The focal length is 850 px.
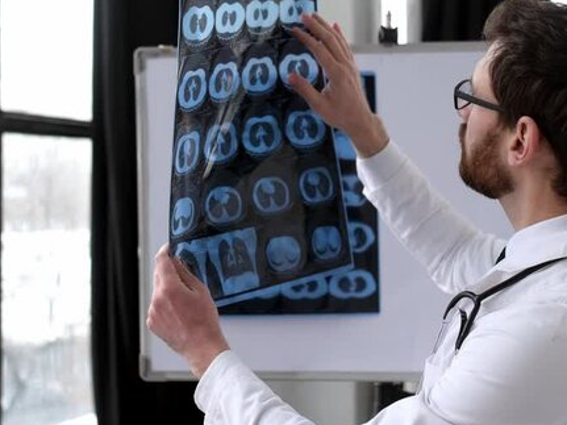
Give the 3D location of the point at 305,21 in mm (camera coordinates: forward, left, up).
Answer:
(1330, -35, 297)

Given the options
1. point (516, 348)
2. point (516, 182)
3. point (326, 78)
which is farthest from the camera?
point (326, 78)

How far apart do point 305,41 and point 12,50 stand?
4.37ft

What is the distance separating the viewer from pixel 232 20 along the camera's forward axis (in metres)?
1.37

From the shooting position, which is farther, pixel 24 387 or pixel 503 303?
pixel 24 387

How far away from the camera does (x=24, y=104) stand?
2.41 meters

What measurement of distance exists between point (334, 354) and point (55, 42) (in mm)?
1306

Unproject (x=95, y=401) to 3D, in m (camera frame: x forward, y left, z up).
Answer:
(2.51, 0.54, -0.55)

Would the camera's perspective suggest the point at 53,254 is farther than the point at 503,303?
Yes

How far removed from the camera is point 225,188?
1397 mm

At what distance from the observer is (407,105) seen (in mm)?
1886

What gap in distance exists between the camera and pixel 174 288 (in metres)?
1.20

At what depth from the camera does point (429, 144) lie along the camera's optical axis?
6.18ft

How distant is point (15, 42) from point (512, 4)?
1689 millimetres

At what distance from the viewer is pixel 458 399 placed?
92cm

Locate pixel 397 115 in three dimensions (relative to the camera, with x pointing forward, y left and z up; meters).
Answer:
(1.89, -0.25, 0.22)

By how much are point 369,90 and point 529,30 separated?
0.86 metres

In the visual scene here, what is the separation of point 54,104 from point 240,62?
1298 millimetres

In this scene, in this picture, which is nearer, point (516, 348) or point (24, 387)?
point (516, 348)

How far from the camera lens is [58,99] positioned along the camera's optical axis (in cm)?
255

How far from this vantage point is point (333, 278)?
181 centimetres

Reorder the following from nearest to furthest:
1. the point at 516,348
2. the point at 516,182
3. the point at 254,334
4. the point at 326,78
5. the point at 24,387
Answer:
the point at 516,348
the point at 516,182
the point at 326,78
the point at 254,334
the point at 24,387

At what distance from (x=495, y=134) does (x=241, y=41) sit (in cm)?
47
